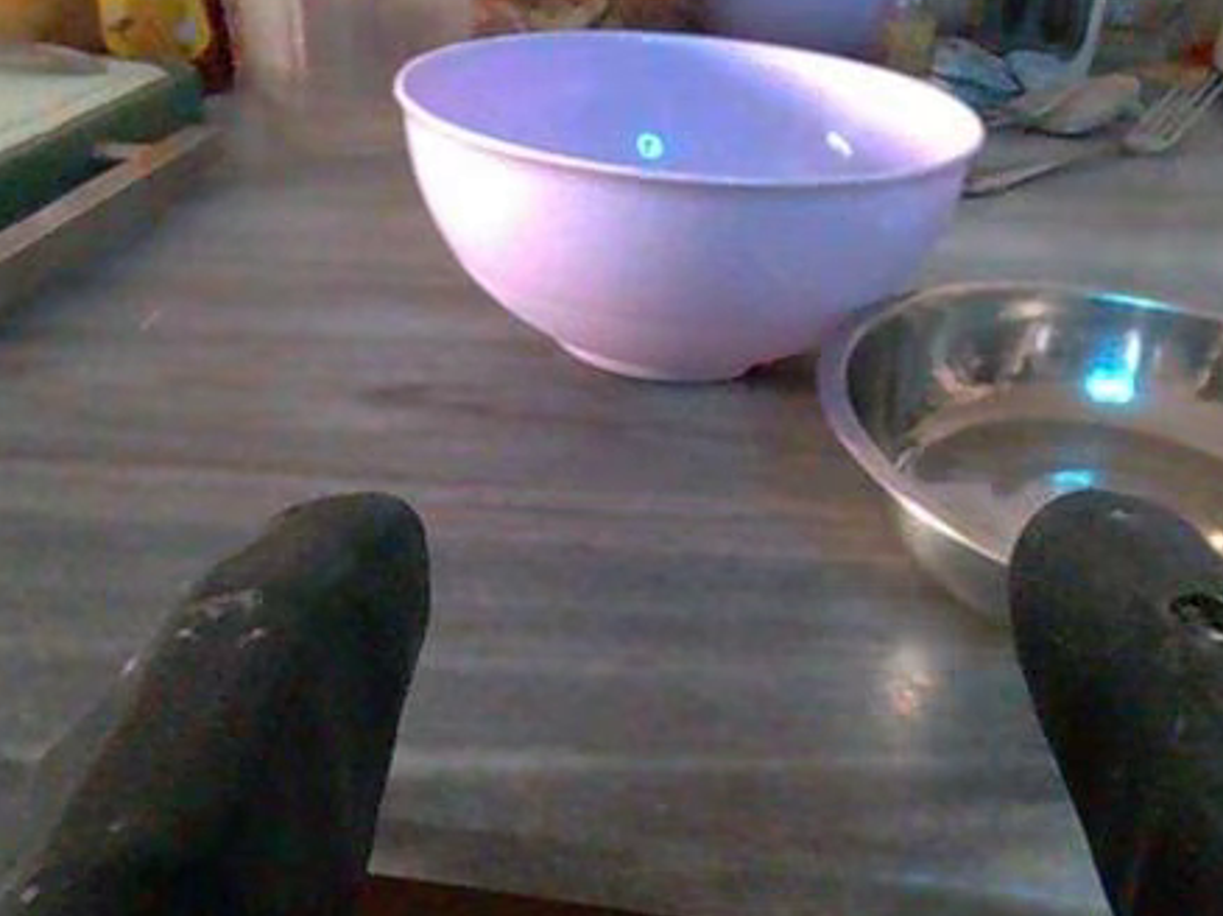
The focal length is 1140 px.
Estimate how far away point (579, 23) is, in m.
0.485
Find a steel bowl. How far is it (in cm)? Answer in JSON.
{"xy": [987, 400], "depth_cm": 25.6}
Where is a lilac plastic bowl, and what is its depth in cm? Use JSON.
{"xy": [682, 205], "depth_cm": 22.2}
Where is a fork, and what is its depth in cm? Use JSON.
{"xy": [1165, 121], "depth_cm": 53.3}
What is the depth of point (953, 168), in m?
0.240
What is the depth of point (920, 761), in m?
0.176
